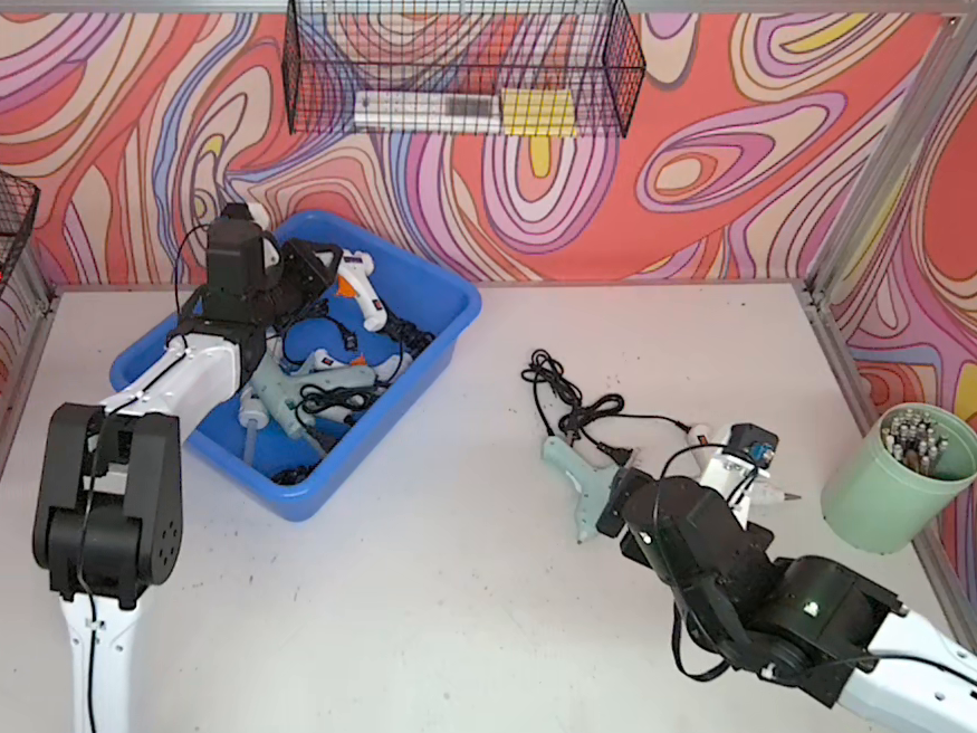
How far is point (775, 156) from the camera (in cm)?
110.6
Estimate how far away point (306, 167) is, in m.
1.121
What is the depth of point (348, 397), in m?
1.042
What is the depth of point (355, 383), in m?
1.053
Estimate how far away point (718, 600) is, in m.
0.557
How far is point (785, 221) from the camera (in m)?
1.194
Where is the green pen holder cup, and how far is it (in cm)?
(909, 466), 84.7 cm
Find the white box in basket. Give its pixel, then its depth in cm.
(446, 112), 84.9 cm
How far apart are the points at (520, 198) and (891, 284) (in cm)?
51.1
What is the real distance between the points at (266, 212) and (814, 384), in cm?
80.3
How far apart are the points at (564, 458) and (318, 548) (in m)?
0.323
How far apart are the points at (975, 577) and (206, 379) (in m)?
0.910
